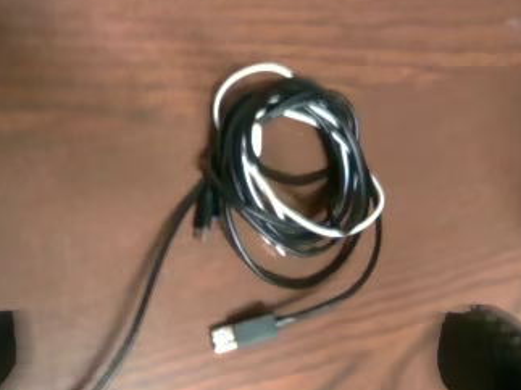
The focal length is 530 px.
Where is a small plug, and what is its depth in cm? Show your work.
Position in the image: (255, 329)
Edge pixels: (211, 342), (277, 325)
Apparent span = √((277 − 211)² + (342 − 325)²) = 68 px
Physical span ≈ 4.1 cm
Depth = focal length × physical span ÷ apparent span = 530 × 4.1 ÷ 68 = 32.0 cm
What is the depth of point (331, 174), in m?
0.374
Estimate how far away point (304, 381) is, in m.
0.327
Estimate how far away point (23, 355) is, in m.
0.270
